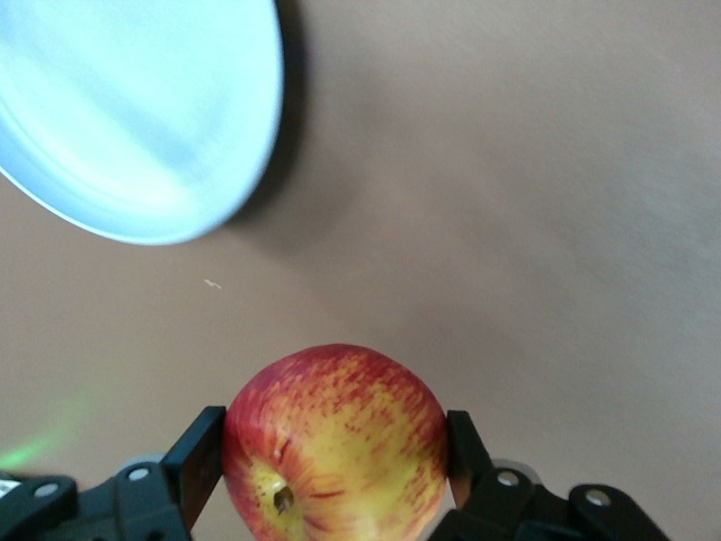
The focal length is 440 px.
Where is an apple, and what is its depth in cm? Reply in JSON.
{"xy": [334, 433], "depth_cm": 11.4}
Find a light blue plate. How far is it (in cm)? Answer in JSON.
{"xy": [141, 106], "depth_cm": 22.9}
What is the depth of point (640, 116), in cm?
18.7
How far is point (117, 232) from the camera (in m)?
0.249
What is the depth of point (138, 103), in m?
0.228
